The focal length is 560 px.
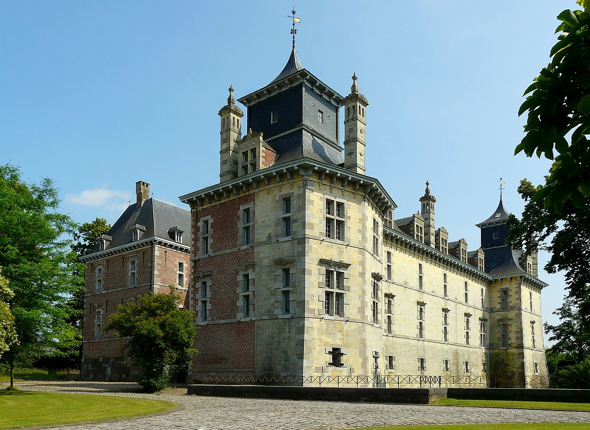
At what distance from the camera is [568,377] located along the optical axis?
51.6m

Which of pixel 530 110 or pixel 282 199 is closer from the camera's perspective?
pixel 530 110

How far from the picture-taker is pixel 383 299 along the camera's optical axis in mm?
33719

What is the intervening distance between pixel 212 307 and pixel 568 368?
127 ft

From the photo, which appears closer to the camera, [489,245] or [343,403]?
[343,403]

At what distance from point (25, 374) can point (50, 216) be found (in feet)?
85.4

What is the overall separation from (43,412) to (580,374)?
47215 mm

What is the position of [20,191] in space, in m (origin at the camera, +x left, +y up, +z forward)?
(12.79, 1.07, 26.11)

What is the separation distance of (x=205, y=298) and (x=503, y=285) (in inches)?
1320

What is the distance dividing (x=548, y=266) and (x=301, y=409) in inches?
599

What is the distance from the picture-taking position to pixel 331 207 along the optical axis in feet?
92.4

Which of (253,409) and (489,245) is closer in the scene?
(253,409)

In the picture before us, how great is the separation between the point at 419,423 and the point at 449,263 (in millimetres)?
35567

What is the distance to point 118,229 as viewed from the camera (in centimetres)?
4919

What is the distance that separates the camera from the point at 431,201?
47562mm

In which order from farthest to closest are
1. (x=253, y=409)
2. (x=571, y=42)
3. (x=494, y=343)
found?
(x=494, y=343)
(x=253, y=409)
(x=571, y=42)

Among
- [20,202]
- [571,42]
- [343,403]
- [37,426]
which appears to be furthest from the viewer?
[20,202]

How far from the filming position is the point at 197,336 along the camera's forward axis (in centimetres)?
3088

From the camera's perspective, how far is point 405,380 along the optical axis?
125ft

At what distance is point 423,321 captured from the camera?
41969 mm

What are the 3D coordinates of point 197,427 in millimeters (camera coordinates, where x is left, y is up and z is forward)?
(2069, -4528, 11953)

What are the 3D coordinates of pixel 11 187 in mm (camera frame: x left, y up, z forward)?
(12908, 1236, 25531)

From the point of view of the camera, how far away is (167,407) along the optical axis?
17500 millimetres
